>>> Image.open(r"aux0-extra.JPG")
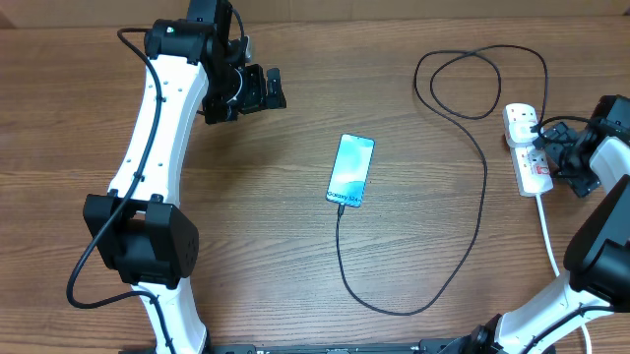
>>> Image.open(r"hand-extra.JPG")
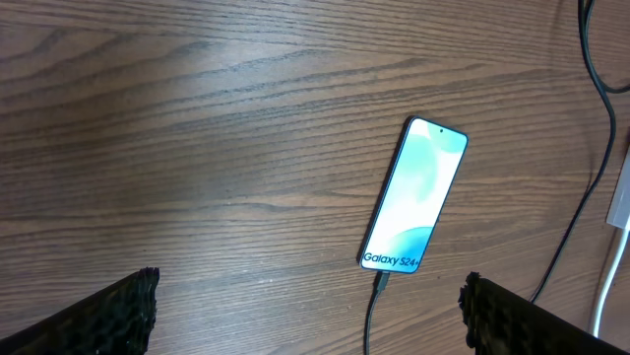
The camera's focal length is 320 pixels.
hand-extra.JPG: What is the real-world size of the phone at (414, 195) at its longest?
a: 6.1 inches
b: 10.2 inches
a
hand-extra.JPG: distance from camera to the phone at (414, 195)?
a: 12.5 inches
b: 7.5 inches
a
